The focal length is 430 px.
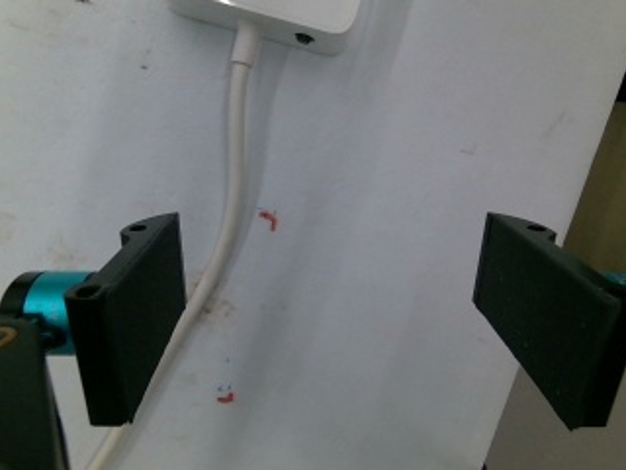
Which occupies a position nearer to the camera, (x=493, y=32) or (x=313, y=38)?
(x=313, y=38)

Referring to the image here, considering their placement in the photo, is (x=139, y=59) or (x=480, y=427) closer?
(x=139, y=59)

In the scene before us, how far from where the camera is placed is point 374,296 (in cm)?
21.6

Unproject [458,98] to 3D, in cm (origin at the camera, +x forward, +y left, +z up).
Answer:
(20.5, -6.9, 6.5)

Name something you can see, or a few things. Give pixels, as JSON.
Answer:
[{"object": "white round cord", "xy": [222, 245]}]

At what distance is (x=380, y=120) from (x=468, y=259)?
8.2 cm

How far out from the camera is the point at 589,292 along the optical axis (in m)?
0.07

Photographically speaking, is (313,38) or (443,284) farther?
(443,284)

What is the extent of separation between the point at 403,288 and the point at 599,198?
0.23m

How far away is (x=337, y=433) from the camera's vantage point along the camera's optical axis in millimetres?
224

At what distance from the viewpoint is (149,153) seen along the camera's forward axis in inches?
7.90

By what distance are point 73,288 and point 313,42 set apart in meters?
0.15

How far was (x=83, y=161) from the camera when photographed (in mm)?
200

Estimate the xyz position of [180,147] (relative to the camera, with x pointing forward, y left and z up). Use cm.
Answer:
(20.1, 6.4, 4.2)

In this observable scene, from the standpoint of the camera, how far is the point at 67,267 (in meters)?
0.21

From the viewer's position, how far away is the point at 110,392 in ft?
0.24

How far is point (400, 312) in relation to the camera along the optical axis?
0.22 metres

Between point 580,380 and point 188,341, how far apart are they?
178mm
